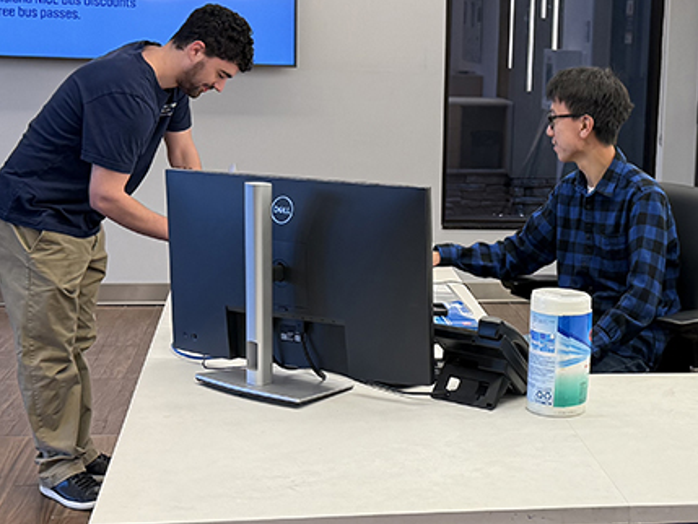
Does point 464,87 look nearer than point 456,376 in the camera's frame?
No

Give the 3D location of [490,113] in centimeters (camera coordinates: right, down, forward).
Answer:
(74, -78, 692)

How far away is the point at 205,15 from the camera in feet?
11.5

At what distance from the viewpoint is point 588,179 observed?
325cm

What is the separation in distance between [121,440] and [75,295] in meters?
1.78

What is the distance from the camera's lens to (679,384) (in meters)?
2.36

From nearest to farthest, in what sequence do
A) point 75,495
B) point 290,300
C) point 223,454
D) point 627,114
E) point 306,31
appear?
point 223,454, point 290,300, point 627,114, point 75,495, point 306,31

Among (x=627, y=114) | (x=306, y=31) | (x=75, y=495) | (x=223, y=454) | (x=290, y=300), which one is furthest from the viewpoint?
(x=306, y=31)

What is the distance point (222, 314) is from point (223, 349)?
0.06 meters

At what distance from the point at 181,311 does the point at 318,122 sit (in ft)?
13.7

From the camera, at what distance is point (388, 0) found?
656 cm

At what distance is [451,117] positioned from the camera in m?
6.90

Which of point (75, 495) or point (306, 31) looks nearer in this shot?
point (75, 495)

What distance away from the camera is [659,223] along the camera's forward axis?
121 inches

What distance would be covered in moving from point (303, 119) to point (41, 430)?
10.1 feet

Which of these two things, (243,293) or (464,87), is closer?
(243,293)

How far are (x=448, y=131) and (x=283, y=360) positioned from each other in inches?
181

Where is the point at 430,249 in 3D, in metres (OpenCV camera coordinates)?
(0.13, -0.02, 2.18)

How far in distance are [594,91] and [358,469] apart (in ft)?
4.95

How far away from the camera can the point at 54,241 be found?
3.71 metres

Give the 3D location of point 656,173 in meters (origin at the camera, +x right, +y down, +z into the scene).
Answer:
(1.60, -0.46, 6.81)

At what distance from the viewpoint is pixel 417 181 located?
267 inches

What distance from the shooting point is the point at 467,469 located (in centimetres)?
189
